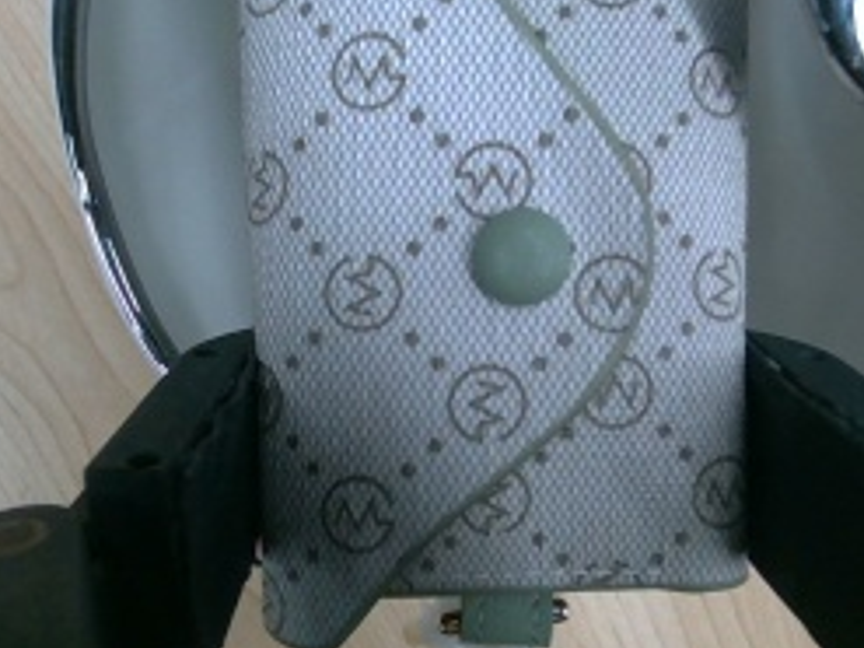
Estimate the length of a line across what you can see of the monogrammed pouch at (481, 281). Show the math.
Real size ≈ 5.4 cm
Edge pixels: (257, 281), (743, 281)
Size in pixels = 743 - 257 = 486 px
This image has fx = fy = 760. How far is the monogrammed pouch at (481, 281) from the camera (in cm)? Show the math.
Distance from the camera = focal length · real size / size in pixels = 760 · 5.4 / 486 = 8.4 cm
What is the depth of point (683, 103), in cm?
8.1
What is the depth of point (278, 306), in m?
0.083
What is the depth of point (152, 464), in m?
0.067
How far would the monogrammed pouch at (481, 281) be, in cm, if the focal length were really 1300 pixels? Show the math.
Distance from the camera = focal length · real size / size in pixels = 1300 · 5.4 / 486 = 14.4 cm
